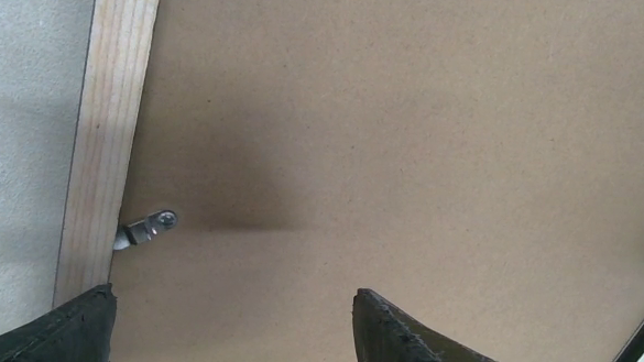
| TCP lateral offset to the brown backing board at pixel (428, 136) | 7.3 centimeters right |
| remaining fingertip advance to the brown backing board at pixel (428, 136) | 6.3 centimeters |
